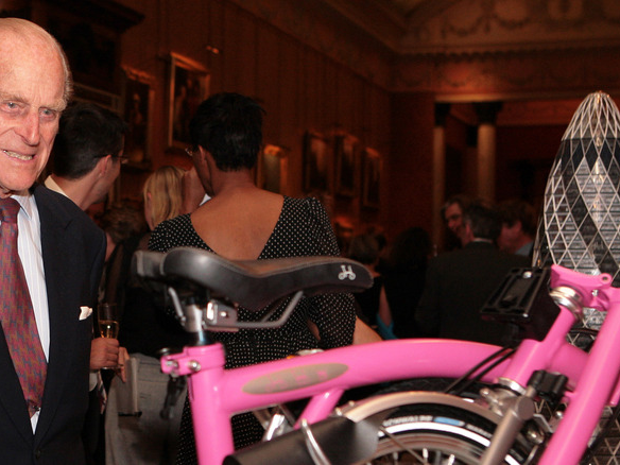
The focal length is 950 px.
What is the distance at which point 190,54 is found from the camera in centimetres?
1267

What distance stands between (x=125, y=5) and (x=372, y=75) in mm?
10077

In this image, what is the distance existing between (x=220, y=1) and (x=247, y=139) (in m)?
10.9

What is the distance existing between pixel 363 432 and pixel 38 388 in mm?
797

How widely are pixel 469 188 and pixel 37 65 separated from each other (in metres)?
21.8

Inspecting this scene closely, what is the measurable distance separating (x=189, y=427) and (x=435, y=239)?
17795 millimetres

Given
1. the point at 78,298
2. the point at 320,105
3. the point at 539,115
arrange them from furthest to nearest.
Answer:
the point at 539,115 → the point at 320,105 → the point at 78,298

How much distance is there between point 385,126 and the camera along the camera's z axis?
2074cm

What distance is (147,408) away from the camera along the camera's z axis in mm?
3842

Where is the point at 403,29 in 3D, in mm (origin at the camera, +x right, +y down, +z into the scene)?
(2019, -4371, 20493)

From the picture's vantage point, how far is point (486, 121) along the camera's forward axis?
21.2 m

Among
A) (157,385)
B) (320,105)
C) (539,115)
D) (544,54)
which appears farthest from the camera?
(539,115)

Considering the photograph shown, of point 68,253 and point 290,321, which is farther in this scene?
point 290,321

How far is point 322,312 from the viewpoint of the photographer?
2.76 m

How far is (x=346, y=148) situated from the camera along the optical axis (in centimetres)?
1812

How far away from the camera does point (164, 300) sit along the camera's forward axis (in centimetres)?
145

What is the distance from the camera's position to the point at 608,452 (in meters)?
2.17

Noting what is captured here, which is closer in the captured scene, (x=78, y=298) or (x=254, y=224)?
(x=78, y=298)

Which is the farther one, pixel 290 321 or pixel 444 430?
pixel 290 321

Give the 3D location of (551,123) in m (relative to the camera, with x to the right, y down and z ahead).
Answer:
(6.44, -2.90, 25.48)

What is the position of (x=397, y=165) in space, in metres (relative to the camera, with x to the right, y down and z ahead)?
(1.94, -1.49, 21.13)

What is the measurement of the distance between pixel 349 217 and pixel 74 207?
1640 centimetres

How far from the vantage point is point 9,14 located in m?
8.66
